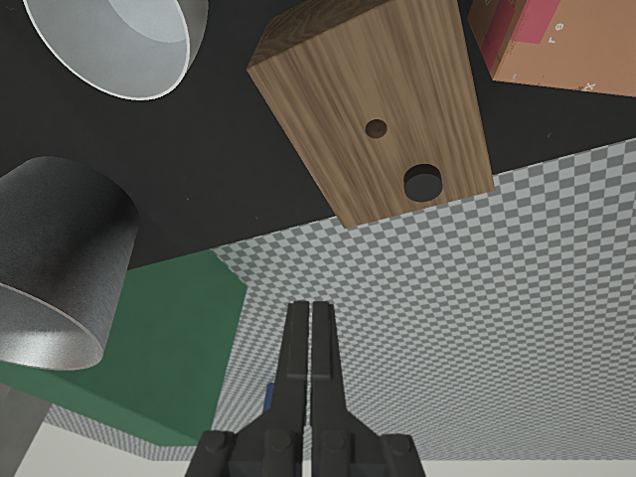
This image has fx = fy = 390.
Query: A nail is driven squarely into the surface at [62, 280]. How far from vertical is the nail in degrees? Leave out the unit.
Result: 80
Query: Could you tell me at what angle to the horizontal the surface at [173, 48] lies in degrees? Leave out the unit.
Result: 76
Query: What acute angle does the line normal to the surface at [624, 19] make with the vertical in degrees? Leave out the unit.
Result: 0
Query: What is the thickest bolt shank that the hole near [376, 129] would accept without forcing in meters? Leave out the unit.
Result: 0.01
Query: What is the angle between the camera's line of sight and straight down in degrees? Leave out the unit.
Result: 49
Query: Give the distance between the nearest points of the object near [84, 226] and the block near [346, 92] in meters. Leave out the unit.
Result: 0.15
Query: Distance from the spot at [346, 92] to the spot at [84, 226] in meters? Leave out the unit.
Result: 0.19
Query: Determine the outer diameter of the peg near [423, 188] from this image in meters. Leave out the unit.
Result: 0.02
